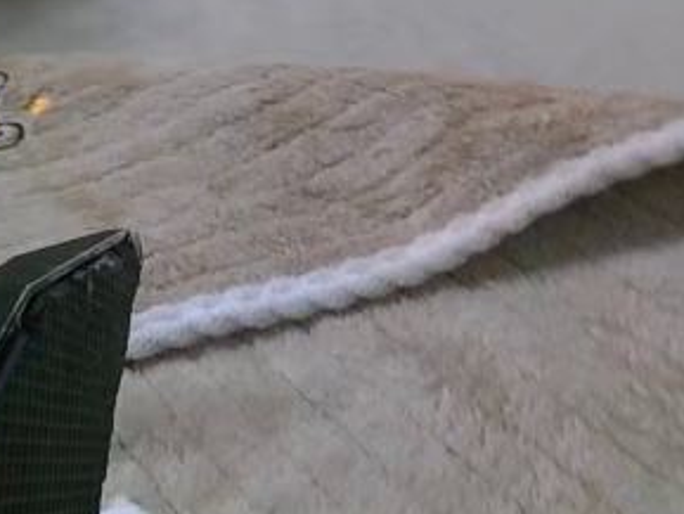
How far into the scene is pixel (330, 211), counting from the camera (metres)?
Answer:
0.241 m
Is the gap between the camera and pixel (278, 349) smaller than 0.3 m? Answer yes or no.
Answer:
yes
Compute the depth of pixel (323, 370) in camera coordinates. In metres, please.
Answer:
0.212 m
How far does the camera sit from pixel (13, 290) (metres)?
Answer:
0.077 m
